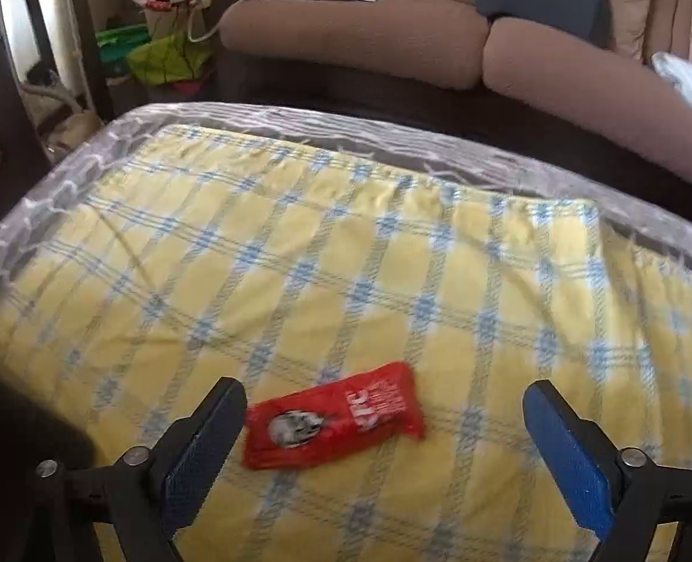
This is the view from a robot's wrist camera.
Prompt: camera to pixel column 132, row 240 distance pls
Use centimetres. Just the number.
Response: 18.5

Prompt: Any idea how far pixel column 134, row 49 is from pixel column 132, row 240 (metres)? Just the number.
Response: 1.230

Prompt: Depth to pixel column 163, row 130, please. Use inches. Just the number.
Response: 10.4

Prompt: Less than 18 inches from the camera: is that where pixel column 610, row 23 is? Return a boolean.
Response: false

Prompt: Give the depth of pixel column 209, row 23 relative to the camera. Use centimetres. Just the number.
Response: 74.2

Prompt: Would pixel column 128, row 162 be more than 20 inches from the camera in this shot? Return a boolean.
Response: false

